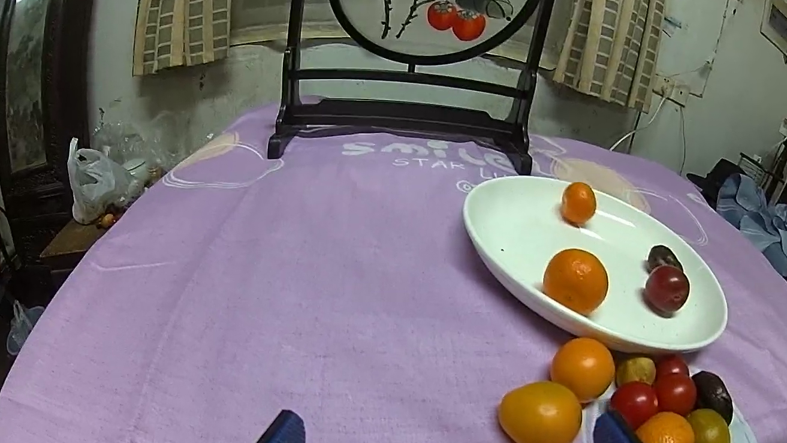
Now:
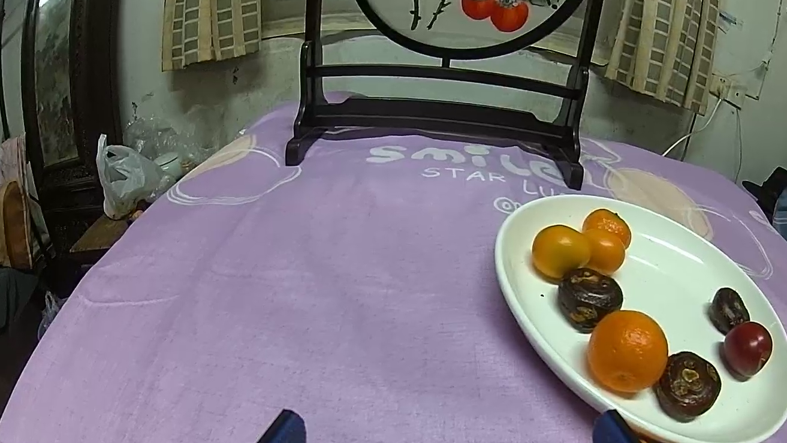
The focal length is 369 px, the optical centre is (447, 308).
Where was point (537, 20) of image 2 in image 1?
[493, 30]
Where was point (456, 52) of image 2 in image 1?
[421, 58]
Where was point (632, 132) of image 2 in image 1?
[578, 131]
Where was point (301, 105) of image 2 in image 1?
[282, 105]
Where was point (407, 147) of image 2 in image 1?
[376, 143]
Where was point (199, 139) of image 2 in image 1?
[166, 145]
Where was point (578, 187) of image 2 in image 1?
[528, 174]
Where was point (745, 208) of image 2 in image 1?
[684, 191]
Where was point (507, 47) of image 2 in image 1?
[466, 53]
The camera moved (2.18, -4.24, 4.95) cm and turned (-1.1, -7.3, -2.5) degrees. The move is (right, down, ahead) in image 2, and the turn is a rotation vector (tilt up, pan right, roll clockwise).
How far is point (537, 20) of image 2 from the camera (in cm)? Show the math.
In image 1: (493, 30)
Lens distortion: too large to triangulate
Depth by eye ≈ 30.7 cm
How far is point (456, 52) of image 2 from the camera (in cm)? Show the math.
In image 1: (421, 58)
Lens distortion: too large to triangulate
Depth by eye ≈ 36.3 cm
